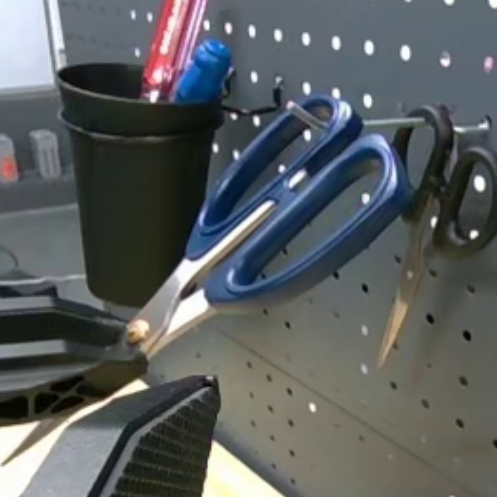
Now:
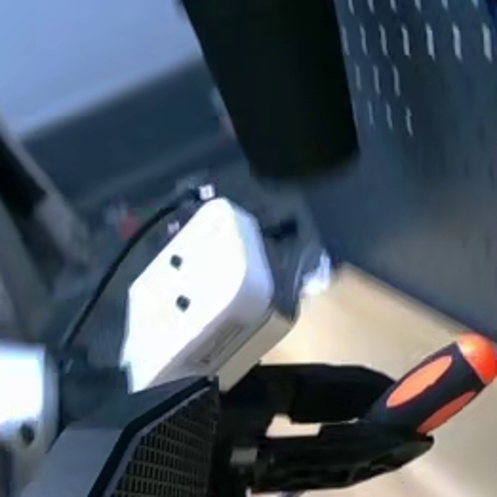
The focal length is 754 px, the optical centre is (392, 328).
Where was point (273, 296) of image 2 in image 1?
hidden
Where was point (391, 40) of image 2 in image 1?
hidden
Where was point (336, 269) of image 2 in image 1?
hidden
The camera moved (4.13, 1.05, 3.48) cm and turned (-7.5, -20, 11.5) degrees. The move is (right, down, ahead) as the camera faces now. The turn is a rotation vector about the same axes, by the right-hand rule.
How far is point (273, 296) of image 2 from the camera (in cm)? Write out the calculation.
Same point in image 1: hidden, so can't triangulate
Depth by eye ≈ 20.8 cm
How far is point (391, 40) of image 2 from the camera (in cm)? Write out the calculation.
Same point in image 1: hidden, so can't triangulate
Depth by eye ≈ 40.0 cm
